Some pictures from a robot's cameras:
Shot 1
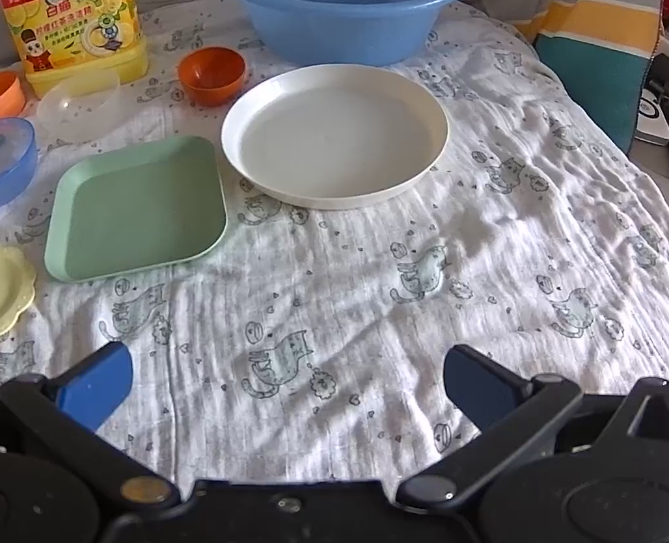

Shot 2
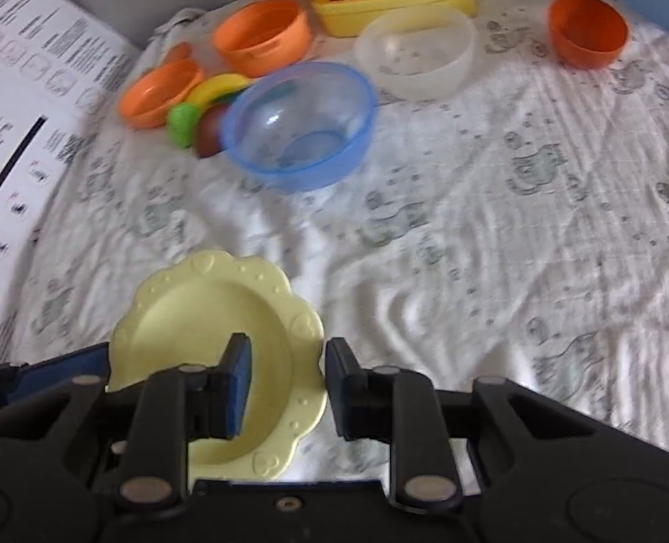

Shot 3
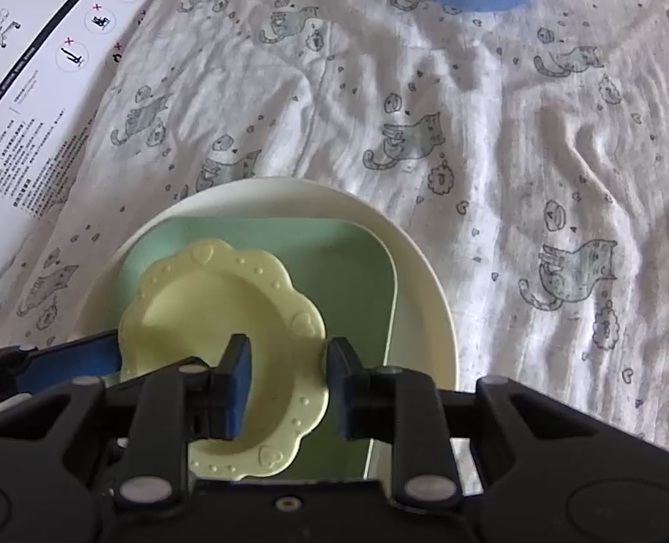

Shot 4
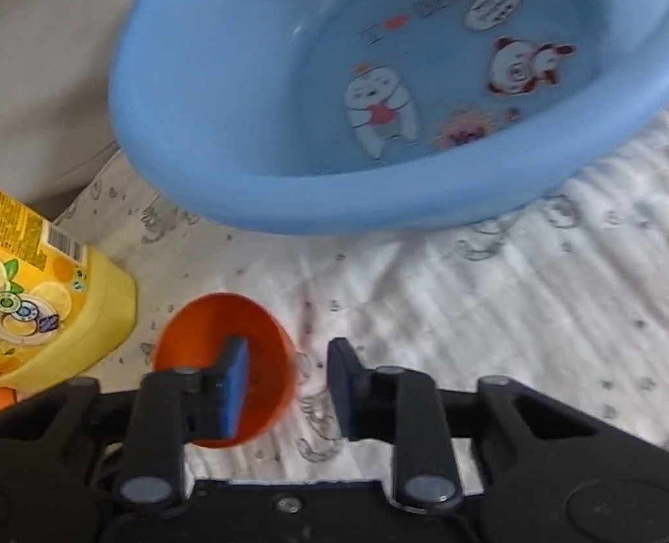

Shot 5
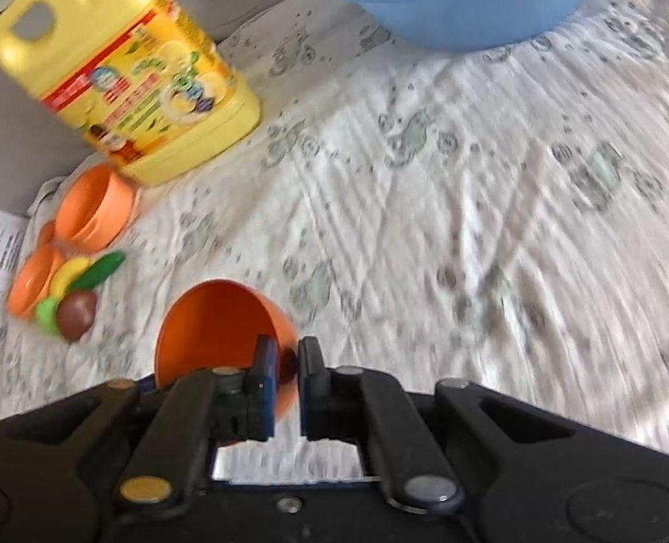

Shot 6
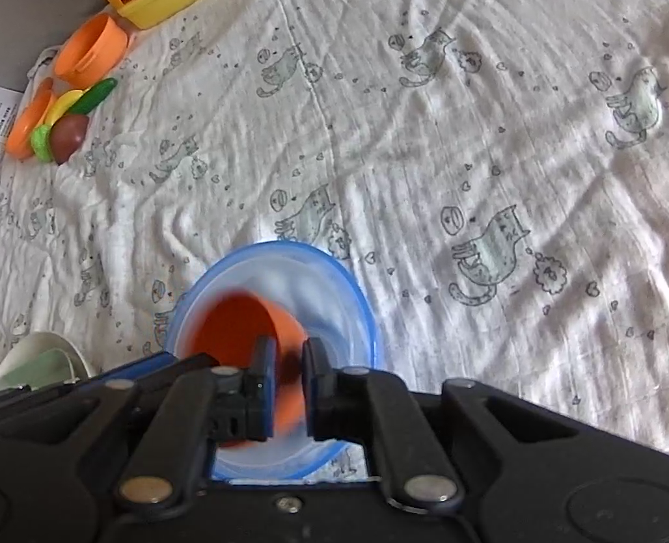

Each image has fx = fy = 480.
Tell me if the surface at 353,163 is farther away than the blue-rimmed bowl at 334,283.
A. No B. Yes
B
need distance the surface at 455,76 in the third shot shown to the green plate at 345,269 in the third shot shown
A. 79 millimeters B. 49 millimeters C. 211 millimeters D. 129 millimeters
D
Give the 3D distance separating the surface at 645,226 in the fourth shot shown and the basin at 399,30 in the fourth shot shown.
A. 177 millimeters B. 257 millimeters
A
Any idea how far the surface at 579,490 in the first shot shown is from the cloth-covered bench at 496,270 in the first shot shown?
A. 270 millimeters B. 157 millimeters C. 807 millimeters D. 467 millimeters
A
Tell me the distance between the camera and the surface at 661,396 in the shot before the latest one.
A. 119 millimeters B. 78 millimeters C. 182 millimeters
C
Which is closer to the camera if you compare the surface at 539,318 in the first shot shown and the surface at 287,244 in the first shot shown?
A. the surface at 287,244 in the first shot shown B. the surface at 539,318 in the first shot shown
B
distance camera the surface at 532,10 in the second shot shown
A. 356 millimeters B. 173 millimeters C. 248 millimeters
A
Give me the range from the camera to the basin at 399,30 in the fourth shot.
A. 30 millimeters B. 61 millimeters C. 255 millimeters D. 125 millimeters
C
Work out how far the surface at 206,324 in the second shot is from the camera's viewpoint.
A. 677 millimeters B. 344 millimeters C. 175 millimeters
C
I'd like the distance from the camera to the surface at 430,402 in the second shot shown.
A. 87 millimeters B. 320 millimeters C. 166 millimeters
A
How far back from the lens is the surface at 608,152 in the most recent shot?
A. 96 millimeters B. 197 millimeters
B
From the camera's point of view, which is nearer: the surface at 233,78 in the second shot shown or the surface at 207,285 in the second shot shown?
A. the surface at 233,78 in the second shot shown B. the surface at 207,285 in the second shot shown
B
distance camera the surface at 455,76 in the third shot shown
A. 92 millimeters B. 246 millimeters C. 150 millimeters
B
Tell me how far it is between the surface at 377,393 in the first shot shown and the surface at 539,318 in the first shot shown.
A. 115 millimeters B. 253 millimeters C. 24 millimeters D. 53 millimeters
A
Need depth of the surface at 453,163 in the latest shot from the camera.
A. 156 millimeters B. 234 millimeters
B
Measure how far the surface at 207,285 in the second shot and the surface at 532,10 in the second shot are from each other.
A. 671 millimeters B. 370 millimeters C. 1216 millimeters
B
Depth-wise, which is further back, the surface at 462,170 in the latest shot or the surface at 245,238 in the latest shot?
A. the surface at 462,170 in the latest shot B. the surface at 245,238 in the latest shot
B
